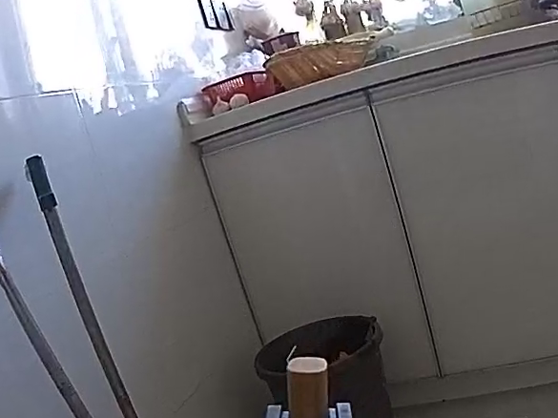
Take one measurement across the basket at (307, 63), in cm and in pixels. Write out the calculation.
Physical span ≈ 24.0 cm
Opposite edges: (271, 75), (371, 44)
Span in pixels = √((371 - 271)² + (75 - 44)²) = 105 px
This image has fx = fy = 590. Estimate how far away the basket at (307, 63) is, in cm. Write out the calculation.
Depth = focal length · physical span / span in pixels = 590 · 24.0 / 105 = 134.9 cm
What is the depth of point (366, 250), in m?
1.254
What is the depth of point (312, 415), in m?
0.113
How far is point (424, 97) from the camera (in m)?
1.115
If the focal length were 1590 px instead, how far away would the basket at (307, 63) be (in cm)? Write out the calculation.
Depth = focal length · physical span / span in pixels = 1590 · 24.0 / 105 = 363.4 cm
